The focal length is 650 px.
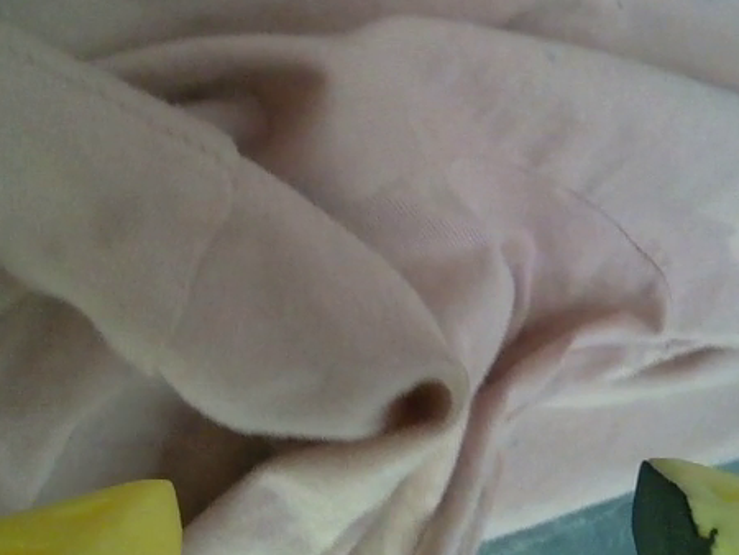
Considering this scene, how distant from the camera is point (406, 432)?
0.12m

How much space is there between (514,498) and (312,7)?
0.19 m

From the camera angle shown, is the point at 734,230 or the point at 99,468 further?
the point at 734,230

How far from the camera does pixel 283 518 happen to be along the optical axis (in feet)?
0.45

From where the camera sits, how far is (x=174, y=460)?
0.513 ft

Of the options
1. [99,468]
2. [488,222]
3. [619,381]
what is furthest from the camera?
[619,381]

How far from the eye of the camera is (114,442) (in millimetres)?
150

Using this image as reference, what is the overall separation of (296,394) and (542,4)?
0.376 ft

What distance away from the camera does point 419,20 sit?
0.14m

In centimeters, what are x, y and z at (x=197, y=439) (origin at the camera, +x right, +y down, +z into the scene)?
(-4.0, 3.8, 15.5)

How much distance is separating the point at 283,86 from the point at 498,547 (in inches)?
7.99

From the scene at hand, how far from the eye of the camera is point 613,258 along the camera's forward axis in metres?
0.21

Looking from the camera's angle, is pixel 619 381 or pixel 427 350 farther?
pixel 619 381

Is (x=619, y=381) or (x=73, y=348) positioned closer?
(x=73, y=348)

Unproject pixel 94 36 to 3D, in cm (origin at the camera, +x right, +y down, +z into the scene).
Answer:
(-5.0, -4.4, 11.7)

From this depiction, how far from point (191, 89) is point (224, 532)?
0.09m

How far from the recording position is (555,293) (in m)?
0.20

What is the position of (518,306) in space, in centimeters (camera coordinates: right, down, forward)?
(4.5, 0.9, 19.4)

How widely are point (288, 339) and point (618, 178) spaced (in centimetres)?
12.4

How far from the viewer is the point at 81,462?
14.8cm

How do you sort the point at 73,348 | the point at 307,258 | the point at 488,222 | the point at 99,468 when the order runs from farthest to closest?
1. the point at 488,222
2. the point at 99,468
3. the point at 73,348
4. the point at 307,258

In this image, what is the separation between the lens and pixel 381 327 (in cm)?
10.6
